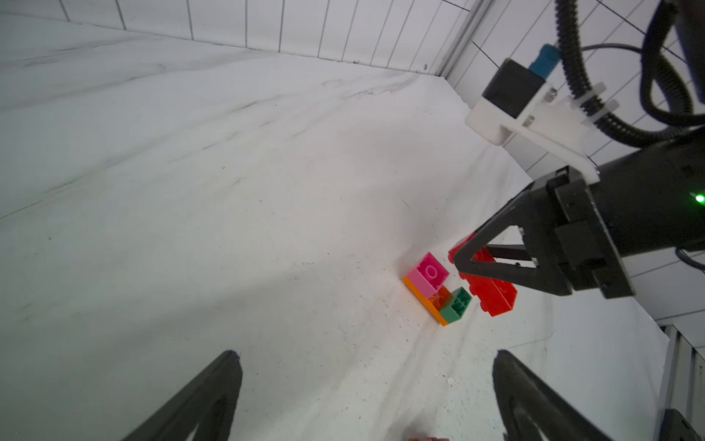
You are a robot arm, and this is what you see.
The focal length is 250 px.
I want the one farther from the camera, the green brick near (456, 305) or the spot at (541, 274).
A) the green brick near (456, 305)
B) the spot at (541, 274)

A)

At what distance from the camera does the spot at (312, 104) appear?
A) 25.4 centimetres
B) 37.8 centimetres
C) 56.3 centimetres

B)

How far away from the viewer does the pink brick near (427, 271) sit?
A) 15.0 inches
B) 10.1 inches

B)

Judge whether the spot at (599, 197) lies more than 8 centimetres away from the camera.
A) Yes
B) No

A)

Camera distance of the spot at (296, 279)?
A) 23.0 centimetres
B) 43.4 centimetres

A)

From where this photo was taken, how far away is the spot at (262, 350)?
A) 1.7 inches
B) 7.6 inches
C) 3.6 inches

B)

